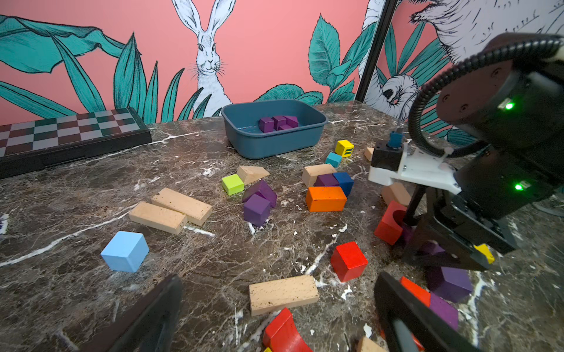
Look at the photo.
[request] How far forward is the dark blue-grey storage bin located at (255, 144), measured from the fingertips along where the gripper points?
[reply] Still 0.322 metres.
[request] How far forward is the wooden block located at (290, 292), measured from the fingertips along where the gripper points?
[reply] Still 0.073 metres.
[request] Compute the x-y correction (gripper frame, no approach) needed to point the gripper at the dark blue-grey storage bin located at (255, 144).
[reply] It's 0.044 metres left and 0.050 metres down.
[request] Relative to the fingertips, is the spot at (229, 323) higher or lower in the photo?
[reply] In the photo, the spot at (229, 323) appears lower than the fingertips.
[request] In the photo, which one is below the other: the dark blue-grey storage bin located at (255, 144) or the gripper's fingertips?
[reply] In the photo, the gripper's fingertips are below the dark blue-grey storage bin located at (255, 144).
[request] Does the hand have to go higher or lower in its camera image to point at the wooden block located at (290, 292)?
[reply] The answer is down.
